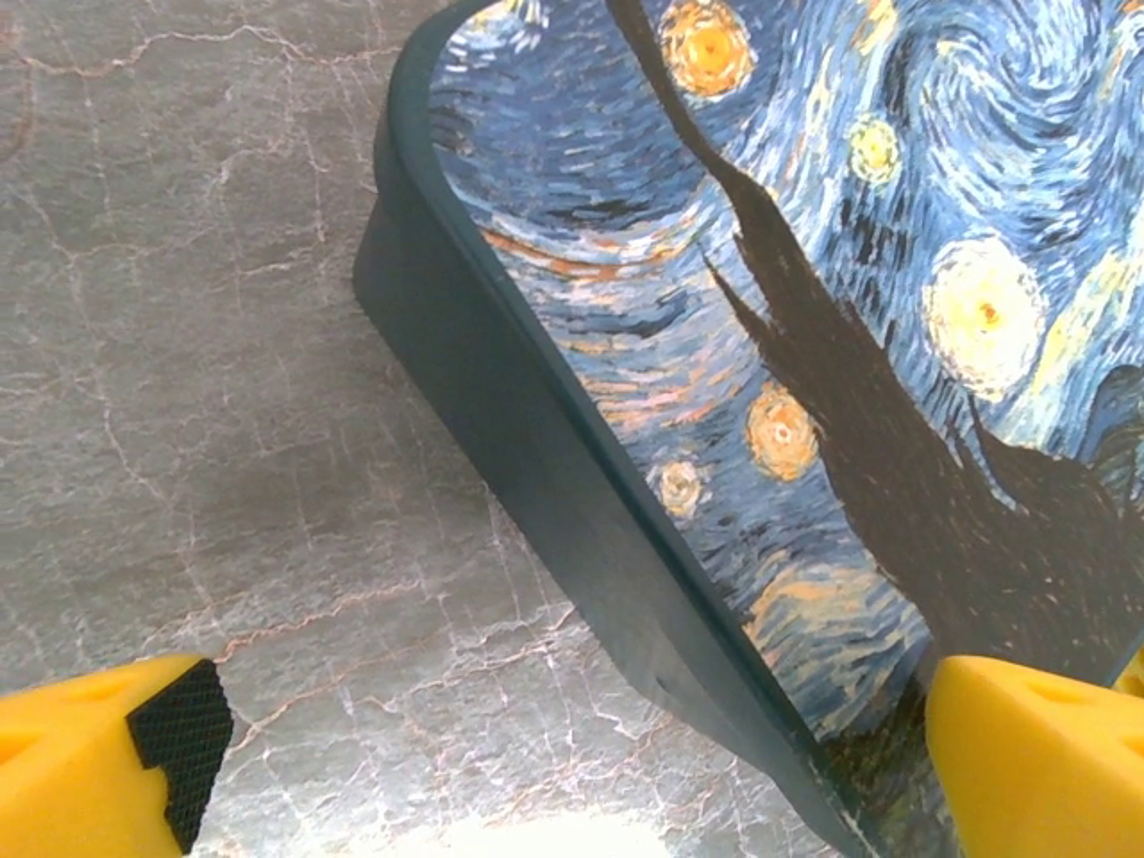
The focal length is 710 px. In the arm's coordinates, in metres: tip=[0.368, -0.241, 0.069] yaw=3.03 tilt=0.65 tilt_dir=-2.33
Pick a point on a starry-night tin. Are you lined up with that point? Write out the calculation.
Starry-night tin: at (760, 286)
Where the gripper would land, going straight down: (461, 613)
Error right in the picture: about 0.017 m
Error up in the picture: about 0.051 m
Picture right, in the arm's axes = (cos(yaw), sin(yaw)) = (cos(3.03), sin(3.03)) = (-0.994, 0.111)
Picture up, in the arm's axes = (-sin(yaw), cos(yaw)) = (-0.111, -0.994)
Move = error right * picture right + error up * picture up = 0.017 * (-0.994, 0.111) + 0.051 * (-0.111, -0.994) = (-0.023, -0.049) m
Goal = tip + move = (0.368, -0.241) + (-0.023, -0.049) = (0.345, -0.290) m
Length of the move = sqrt((-0.023)^2 + (-0.049)^2) = 0.054 m
Lined up (within 0.02 m)? 0.054 >= 0.02, so no
